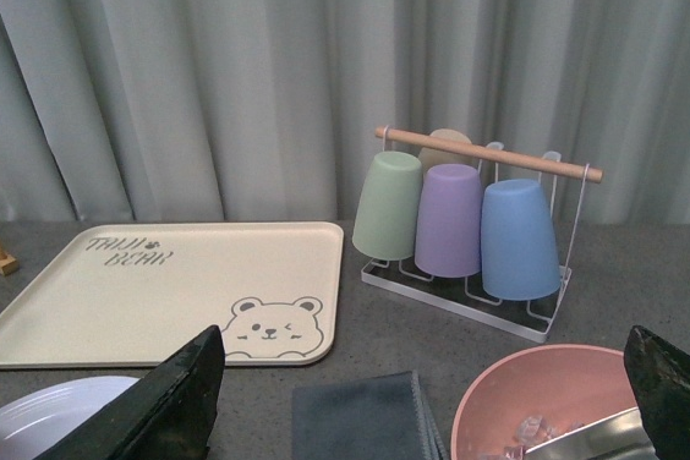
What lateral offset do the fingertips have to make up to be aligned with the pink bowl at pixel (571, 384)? 5.8 in to the right
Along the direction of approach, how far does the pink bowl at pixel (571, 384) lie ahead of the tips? 7.7 in
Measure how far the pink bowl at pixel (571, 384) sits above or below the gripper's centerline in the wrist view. 9.1 in down
